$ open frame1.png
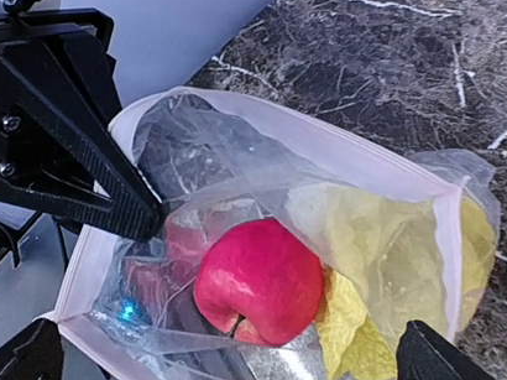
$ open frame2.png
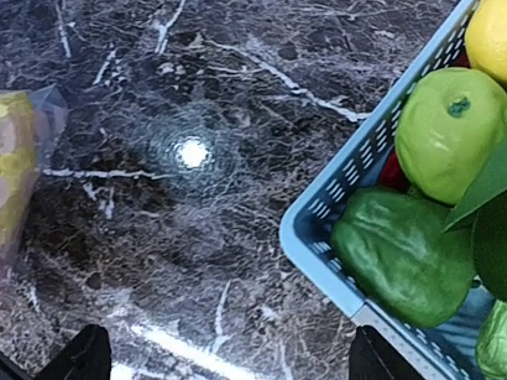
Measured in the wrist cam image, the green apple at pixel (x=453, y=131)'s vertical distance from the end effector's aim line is 5 mm up.
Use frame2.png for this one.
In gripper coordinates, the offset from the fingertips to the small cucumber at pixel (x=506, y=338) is 166 mm right, 108 mm down and 63 mm forward.
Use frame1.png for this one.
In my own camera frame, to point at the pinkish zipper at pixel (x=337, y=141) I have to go up.
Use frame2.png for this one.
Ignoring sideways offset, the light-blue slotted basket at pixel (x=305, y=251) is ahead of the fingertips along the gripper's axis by 106 mm.
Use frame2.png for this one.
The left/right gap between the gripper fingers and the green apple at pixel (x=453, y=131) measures 112 mm right.
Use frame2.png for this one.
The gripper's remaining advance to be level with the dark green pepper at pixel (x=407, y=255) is 95 mm.
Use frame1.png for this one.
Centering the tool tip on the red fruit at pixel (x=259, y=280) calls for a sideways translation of 16 mm right.
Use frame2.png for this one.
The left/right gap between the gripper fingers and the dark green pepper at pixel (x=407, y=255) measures 93 mm right.
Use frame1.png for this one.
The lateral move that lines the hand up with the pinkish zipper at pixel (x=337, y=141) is 34 mm right.
